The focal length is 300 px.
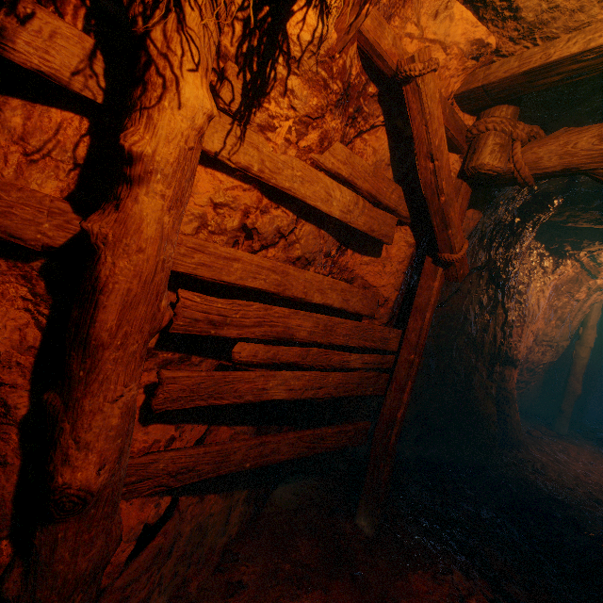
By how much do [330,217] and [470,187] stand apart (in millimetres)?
1546

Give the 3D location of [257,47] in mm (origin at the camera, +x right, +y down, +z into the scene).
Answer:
(-243, -1410, 1675)

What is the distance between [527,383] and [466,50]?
30.3 feet

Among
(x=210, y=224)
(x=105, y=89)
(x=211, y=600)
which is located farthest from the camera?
(x=211, y=600)

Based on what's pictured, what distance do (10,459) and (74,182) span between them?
1.35 metres

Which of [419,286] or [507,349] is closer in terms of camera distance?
[419,286]

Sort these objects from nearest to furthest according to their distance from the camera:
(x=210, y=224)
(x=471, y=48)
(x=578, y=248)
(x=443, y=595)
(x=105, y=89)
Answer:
(x=105, y=89)
(x=210, y=224)
(x=471, y=48)
(x=443, y=595)
(x=578, y=248)

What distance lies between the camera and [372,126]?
8.07 feet

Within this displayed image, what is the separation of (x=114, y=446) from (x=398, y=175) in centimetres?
291

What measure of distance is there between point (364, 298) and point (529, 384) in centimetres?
896

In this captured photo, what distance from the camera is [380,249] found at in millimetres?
3104

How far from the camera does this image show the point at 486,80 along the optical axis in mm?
2387

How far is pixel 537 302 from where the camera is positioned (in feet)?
22.4

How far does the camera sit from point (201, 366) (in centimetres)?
219

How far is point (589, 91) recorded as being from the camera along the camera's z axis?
264 centimetres

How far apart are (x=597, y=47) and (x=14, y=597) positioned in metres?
4.31

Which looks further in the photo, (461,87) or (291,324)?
(461,87)

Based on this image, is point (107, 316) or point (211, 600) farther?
point (211, 600)

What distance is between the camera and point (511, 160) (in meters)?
2.66

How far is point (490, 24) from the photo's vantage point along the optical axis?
2193 mm

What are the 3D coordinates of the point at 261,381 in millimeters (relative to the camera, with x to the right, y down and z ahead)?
(-293, 583, 2209)

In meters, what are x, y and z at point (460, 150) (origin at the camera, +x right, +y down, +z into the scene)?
(1.49, -1.42, 2.83)

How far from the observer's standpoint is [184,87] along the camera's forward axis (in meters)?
1.23
